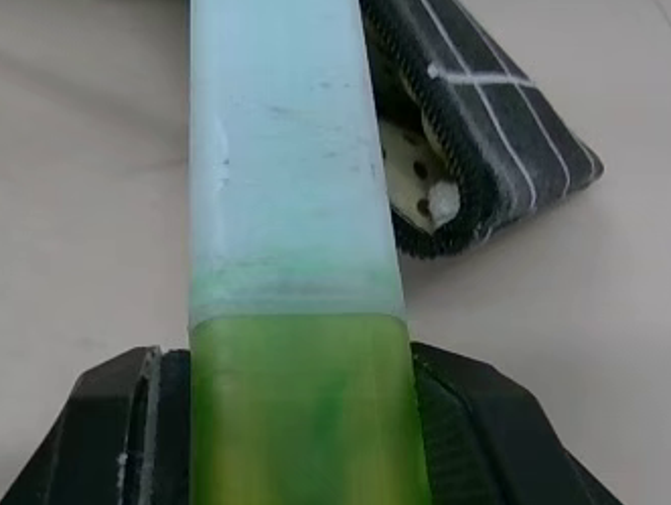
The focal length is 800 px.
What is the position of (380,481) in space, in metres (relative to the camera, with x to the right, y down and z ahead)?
(0.004, 0.023, 0.081)

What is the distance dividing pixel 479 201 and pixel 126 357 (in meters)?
0.101

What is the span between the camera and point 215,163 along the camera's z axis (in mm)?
100

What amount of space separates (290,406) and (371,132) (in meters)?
0.042

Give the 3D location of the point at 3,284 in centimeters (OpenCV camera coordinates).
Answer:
(-7.5, 0.7, 17.2)

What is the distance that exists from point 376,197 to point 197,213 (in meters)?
0.022

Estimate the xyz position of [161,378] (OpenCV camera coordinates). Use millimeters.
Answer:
(-19, 13, 83)

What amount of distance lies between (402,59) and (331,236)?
8.6 cm

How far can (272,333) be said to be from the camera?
87 millimetres

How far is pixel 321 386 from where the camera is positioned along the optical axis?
84mm

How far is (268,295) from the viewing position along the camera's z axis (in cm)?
8.9

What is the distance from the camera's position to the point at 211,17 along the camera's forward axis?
0.115 m

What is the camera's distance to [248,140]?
0.102 meters

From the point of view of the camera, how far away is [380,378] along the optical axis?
8.6 centimetres

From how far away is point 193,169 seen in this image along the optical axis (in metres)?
0.103

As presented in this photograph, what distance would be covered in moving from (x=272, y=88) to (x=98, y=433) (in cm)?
5.5

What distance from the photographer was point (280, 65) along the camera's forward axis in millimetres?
110

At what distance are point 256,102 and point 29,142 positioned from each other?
10.8 cm
